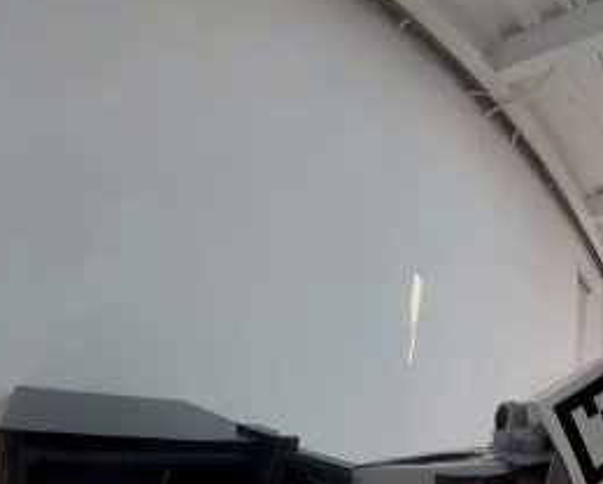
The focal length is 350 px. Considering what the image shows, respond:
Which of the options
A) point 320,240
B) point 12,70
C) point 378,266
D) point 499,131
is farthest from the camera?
point 499,131

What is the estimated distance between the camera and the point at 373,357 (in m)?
1.132

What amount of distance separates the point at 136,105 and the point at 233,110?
0.272 metres

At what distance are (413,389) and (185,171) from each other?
42.03 inches

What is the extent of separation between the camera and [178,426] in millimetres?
433

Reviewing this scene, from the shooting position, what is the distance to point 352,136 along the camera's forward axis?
4.196ft

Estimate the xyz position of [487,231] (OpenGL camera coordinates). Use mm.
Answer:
(946, 87, -1836)

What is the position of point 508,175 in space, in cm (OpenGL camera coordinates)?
(126.4, 44.9, -219.9)

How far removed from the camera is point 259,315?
0.890 m

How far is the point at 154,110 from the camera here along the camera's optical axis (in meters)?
0.838

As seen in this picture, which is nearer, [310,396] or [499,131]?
[310,396]

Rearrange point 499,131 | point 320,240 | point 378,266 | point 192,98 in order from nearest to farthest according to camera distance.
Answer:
point 192,98, point 320,240, point 378,266, point 499,131

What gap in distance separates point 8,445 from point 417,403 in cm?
132.1

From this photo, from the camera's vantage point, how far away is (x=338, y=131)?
1239mm

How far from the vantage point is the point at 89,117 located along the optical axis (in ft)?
2.384

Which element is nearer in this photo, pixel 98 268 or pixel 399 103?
pixel 98 268

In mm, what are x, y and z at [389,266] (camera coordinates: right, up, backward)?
(306, -78, -1262)

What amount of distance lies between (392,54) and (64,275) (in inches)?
62.94

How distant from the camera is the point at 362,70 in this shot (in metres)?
1.421

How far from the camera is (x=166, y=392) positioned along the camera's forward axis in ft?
2.254

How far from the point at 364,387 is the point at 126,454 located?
0.895 metres

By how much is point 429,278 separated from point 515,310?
3.064 feet

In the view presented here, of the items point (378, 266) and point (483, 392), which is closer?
point (378, 266)
